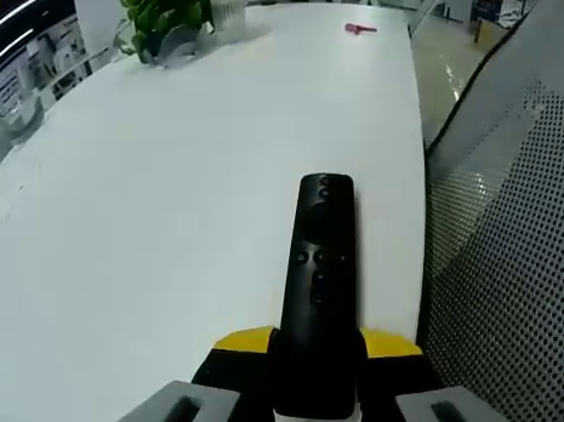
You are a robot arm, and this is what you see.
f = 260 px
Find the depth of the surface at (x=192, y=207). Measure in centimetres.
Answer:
19.5
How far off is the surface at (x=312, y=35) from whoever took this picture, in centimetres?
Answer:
49.6
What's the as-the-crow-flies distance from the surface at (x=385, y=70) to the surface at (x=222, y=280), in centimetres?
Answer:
37.0
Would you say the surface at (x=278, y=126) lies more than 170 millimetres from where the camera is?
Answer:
Yes
